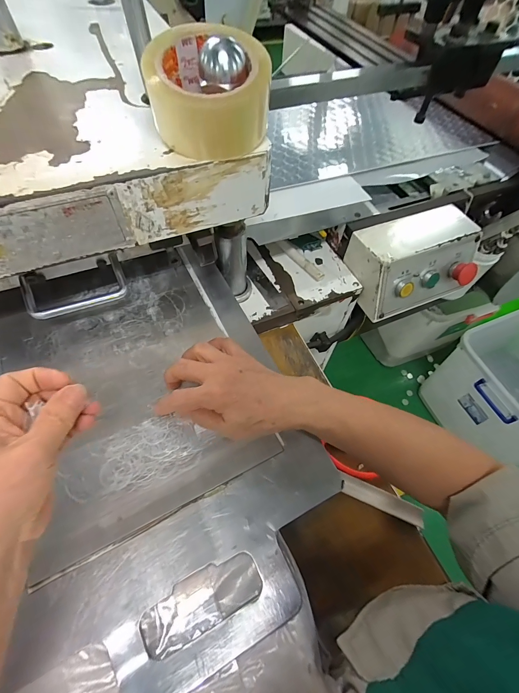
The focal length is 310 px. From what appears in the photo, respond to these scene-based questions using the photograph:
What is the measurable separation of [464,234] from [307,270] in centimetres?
26.7

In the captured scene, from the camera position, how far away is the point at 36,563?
0.840ft

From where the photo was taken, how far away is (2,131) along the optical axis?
0.297 meters

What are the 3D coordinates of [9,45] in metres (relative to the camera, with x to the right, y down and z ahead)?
(-0.317, -0.381, 0.390)

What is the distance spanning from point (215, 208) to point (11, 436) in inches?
10.51

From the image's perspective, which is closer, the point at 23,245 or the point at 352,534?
the point at 23,245

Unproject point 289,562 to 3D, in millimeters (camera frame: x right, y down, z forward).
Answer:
(26, 191, 272)

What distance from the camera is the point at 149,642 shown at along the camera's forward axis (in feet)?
0.792

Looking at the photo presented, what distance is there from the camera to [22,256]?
11.00 inches

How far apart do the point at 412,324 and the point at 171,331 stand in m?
1.139

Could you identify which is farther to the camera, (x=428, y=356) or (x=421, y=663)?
(x=428, y=356)

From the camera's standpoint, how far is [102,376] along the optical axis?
0.342 metres

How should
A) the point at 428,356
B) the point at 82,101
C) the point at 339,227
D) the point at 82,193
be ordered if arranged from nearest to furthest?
1. the point at 82,193
2. the point at 82,101
3. the point at 339,227
4. the point at 428,356

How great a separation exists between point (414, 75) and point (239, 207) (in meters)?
0.288

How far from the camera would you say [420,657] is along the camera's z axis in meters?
0.201

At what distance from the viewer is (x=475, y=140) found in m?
0.685

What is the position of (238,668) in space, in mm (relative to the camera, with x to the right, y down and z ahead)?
(-16, 244, 233)

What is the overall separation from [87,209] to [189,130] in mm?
114

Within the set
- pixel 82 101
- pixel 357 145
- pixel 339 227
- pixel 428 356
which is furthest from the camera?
pixel 428 356

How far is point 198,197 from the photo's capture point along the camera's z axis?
12.11 inches

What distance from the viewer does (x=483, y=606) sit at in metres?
0.211

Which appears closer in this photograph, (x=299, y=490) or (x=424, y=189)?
(x=299, y=490)

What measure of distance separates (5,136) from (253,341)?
1.033 ft
